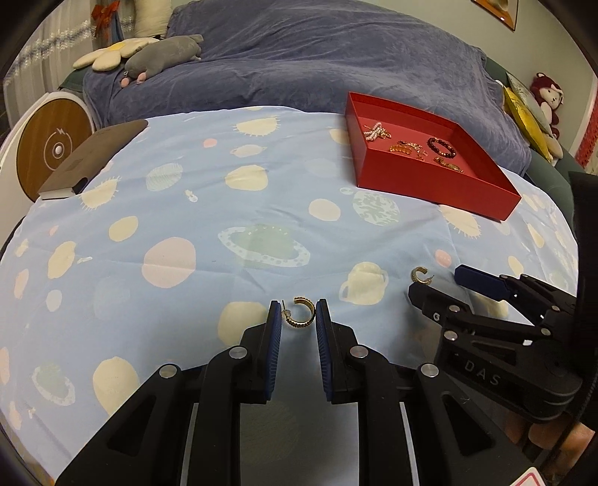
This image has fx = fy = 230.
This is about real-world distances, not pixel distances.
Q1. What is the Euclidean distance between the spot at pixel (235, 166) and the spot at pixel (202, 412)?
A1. roughly 24.3 centimetres

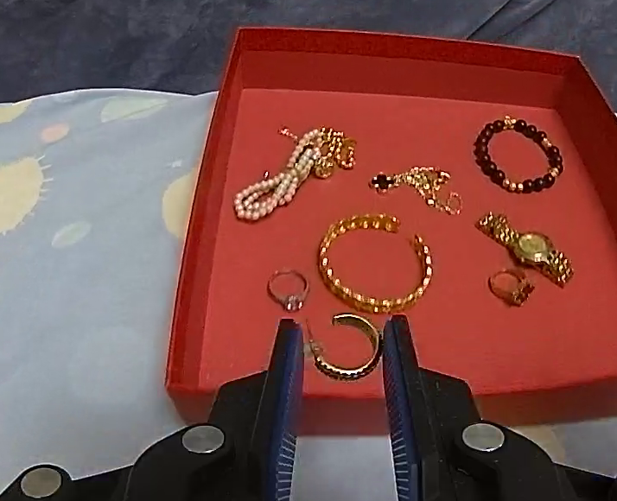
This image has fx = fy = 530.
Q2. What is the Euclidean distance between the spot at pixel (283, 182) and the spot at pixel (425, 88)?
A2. roughly 13.7 centimetres

